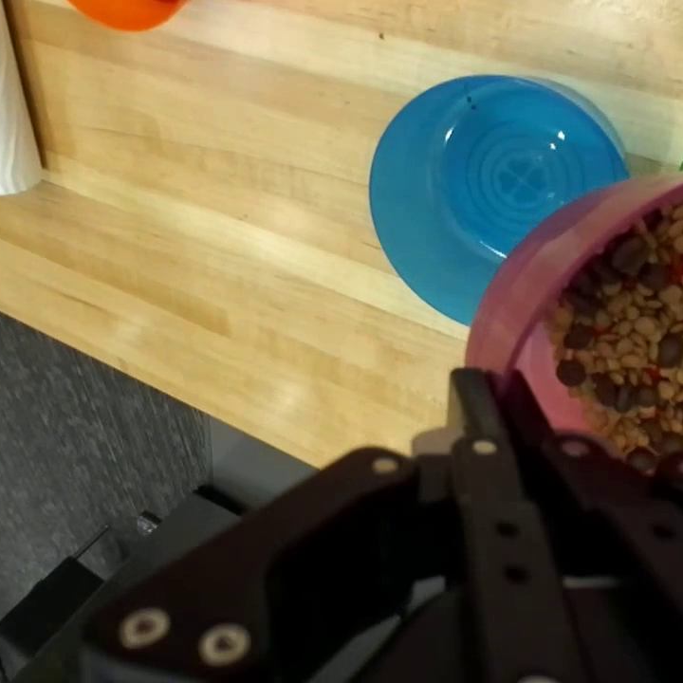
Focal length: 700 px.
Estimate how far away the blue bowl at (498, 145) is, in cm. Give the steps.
Real size ≈ 11.4 cm
Edge pixels: (389, 258), (572, 90)
Size in the image = sqrt((572 - 389)^2 + (258 - 90)^2) = 248 px
Distance = focal length * real size / size in the image = 700 * 11.4 / 248 = 32.2 cm
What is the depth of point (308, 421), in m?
0.520
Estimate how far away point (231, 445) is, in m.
2.449
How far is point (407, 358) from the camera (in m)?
0.434
